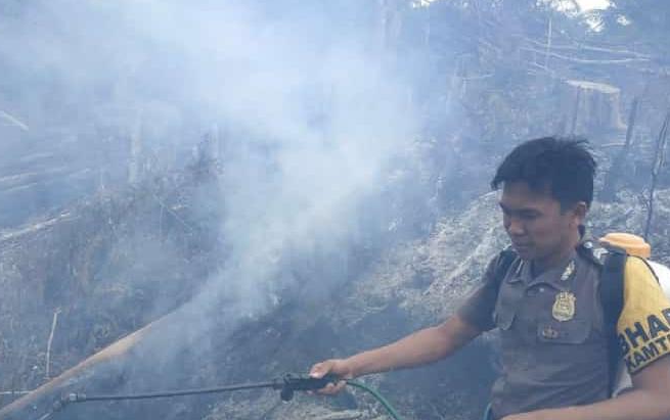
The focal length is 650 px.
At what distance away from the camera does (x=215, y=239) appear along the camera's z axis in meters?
8.52

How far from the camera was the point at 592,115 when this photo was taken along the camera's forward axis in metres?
13.4

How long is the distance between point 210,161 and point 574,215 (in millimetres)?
7702

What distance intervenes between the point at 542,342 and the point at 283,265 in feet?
18.5

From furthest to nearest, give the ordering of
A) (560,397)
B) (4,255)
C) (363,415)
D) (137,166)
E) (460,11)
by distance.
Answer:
(460,11), (137,166), (4,255), (363,415), (560,397)

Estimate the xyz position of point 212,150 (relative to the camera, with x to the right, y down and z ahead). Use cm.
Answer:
(-221, -106, 1146)

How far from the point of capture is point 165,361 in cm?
601

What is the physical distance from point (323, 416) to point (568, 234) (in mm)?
4037

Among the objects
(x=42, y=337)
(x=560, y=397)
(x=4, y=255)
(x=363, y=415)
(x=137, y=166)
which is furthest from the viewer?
(x=137, y=166)

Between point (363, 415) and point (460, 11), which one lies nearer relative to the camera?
point (363, 415)

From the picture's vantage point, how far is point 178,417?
5.77 m

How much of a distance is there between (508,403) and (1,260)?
27.3 feet

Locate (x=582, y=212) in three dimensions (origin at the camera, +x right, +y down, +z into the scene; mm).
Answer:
(908, 10, 2447)

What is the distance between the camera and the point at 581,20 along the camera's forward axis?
1760 cm

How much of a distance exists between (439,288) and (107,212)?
4649 mm

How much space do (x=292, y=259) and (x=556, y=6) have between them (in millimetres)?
12175

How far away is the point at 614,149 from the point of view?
12311mm

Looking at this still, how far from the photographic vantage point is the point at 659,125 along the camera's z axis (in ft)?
43.9

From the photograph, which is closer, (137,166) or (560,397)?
(560,397)

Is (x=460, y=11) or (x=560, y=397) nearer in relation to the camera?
(x=560, y=397)

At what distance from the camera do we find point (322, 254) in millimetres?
8415

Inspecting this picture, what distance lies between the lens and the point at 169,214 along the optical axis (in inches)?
341

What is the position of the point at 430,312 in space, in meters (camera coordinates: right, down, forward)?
(1.09, 1.19, 7.53)
